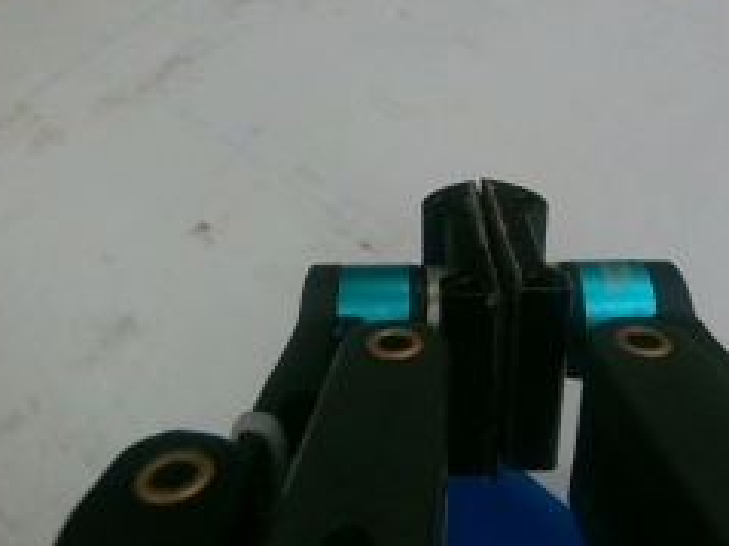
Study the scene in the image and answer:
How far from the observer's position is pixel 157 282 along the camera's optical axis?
27.8 cm

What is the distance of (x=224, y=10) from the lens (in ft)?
1.259

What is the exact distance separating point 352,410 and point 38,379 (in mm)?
238

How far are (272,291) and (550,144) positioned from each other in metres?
0.127

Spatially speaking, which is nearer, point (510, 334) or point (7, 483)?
point (510, 334)

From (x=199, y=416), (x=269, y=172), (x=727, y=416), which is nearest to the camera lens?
(x=727, y=416)

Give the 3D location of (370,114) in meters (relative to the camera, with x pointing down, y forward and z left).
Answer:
(-0.074, 0.305, -0.003)

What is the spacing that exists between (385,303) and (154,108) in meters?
0.292

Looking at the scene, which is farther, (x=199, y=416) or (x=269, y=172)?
(x=269, y=172)

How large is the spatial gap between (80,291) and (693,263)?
0.241m

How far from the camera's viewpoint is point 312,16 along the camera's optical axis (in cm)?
36.0

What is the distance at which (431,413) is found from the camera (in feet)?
0.206

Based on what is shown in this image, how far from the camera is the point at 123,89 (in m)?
0.362

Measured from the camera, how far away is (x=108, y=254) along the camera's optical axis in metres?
0.293

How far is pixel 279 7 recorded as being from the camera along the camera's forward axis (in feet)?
1.221

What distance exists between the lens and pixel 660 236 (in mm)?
232

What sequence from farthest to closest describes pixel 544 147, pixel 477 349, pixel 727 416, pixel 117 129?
pixel 117 129 > pixel 544 147 > pixel 477 349 > pixel 727 416

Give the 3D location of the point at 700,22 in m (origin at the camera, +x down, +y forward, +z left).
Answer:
(-0.114, 0.287, -0.153)

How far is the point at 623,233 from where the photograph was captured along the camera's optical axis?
0.237 metres

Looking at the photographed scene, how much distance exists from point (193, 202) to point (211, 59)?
10.3cm

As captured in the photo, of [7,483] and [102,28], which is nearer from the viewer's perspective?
[7,483]

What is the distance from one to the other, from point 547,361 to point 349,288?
0.094ft

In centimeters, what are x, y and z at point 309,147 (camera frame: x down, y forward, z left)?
(-5.7, 30.1, 2.4)
